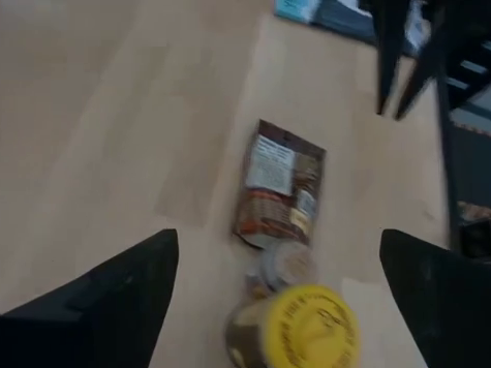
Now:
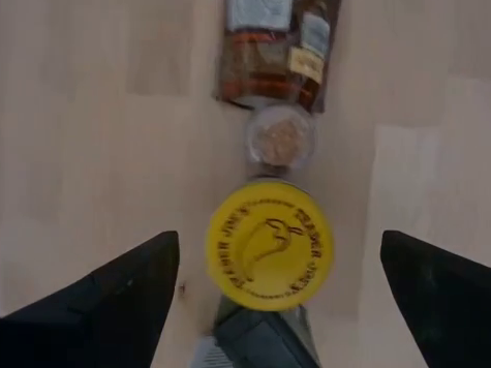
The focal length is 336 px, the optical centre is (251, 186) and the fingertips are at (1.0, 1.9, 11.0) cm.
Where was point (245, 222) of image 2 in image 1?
[303, 309]
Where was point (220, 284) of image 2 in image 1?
[278, 360]
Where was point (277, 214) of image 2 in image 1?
[324, 306]
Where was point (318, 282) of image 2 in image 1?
[350, 367]
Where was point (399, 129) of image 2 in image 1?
[359, 283]
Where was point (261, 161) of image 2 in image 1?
[274, 282]
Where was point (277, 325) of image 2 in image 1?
out of view
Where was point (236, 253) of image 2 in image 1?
[295, 334]
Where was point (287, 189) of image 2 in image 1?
[328, 289]
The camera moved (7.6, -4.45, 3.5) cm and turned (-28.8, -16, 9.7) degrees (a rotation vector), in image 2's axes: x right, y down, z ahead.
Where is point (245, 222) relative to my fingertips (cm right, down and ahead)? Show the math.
In image 1: (303, 309)
Lens distortion: small
With the camera's turn undone = (303, 309) rotated by (28.8, 16, -9.7) degrees = (409, 118)
Parallax in x = 409 - 245 = 164 px
Pixels from centre = 409 - 251 = 158 px
Depth = (focal length · move right - pixels from centre · move ahead) / parallax = (336 · 7.6 - 158 · 3.5) / 164 = (2553.6 - 553) / 164 = 2000.6 / 164 = 12.2 cm
Right of the camera = (x - centre x) · depth / focal length = (245 - 251) · 12.2 / 336 = -0.2 cm
Down from the camera = (y - centre y) · depth / focal length = (222 - 186) · 12.2 / 336 = 1.3 cm
Offset = (right, down, depth) - fingertips = (-0.2, 1.3, 12.2) - (1.0, 1.9, 11.0) = (-1.2, -0.6, 1.2) cm
Would the fingertips close on that exact spot? maybe
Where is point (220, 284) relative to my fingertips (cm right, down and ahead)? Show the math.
In image 1: (278, 360)
Lens distortion: small
With the camera's turn undone = (278, 360) rotated by (28.8, 16, -9.7) degrees = (384, 168)
Parallax in x = 384 - 220 = 164 px
Pixels from centre = 384 - 251 = 133 px
Depth = (focal length · move right - pixels from centre · move ahead) / parallax = (336 · 7.6 - 133 · 3.5) / 164 = (2553.6 - 465.5) / 164 = 2088.1 / 164 = 12.7 cm
Right of the camera = (x - centre x) · depth / focal length = (220 - 251) · 12.7 / 336 = -1.2 cm
Down from the camera = (y - centre y) · depth / focal length = (284 - 186) · 12.7 / 336 = 3.7 cm
Offset = (right, down, depth) - fingertips = (-1.2, 3.7, 12.7) - (1.0, 1.9, 11.0) = (-2.2, 1.8, 1.7) cm
Would the fingertips close on that exact spot? no
